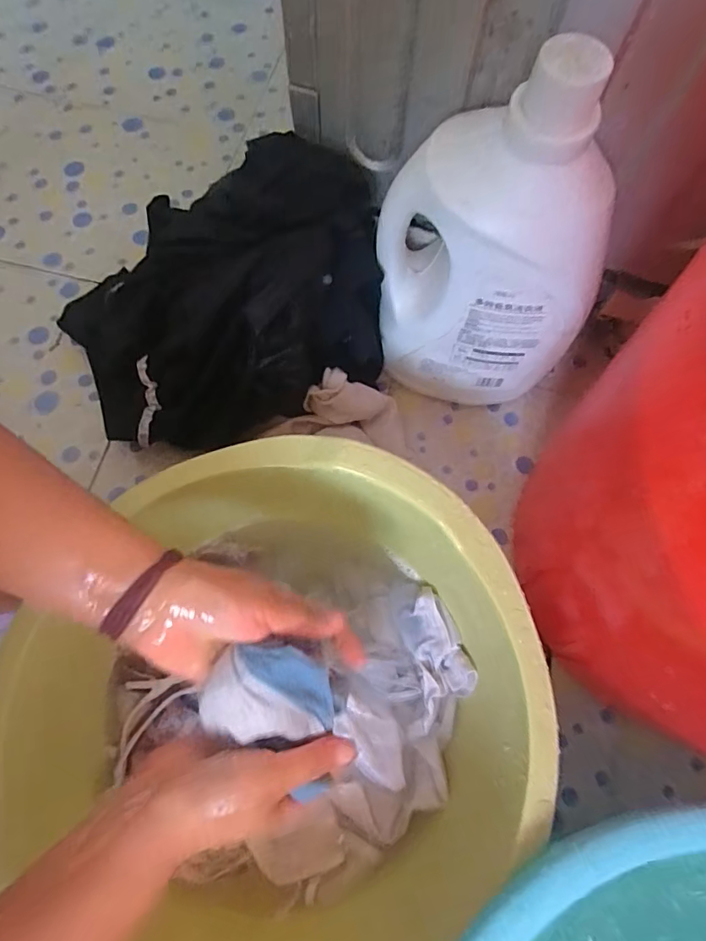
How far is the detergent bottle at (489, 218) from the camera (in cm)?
44.8
